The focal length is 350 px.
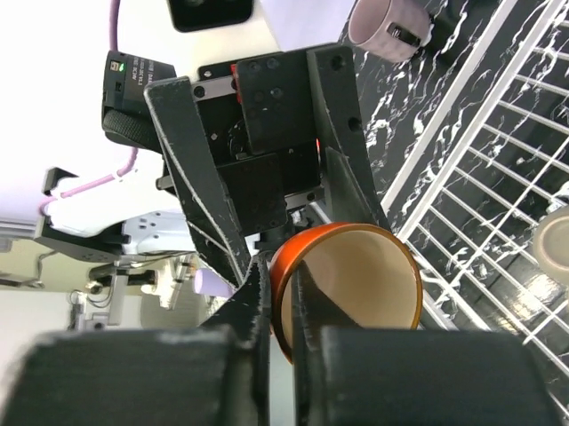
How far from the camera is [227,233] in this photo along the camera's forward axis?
154mm

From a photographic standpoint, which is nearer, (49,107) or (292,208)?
(292,208)

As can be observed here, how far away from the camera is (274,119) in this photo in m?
0.19

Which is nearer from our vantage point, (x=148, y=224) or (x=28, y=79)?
(x=148, y=224)

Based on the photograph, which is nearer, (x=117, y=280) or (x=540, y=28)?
(x=540, y=28)

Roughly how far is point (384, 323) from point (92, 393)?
13.9 cm

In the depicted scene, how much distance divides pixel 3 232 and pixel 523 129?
91.8 cm

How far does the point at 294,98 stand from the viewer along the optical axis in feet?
0.62

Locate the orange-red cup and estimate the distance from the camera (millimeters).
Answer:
(356, 275), 159 millimeters

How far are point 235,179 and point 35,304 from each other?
1.26m

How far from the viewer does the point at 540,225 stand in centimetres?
26.2

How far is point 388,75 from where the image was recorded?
0.57 meters

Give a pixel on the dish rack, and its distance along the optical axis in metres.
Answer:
[498,195], 0.386 metres

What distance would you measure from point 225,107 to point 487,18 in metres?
0.41

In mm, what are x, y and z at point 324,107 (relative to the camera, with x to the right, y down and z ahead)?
(19, -56, 179)

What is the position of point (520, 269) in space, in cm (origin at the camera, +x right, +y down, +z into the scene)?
(24.0, 5.4, 35.5)

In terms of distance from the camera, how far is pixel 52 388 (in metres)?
0.03

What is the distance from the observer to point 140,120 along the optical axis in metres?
0.24

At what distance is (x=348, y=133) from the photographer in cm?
17.8
